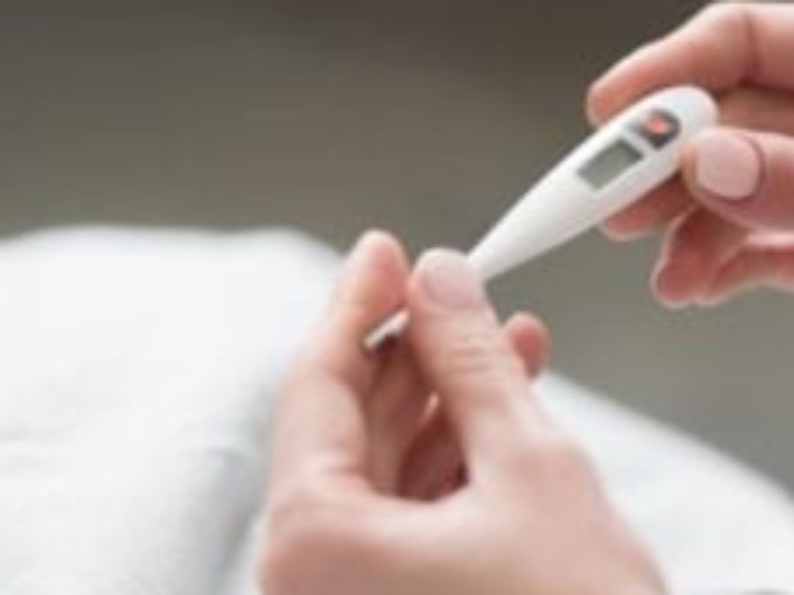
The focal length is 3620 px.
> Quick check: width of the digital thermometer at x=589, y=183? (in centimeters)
1.9 cm
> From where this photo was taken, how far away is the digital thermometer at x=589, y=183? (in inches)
37.2 in
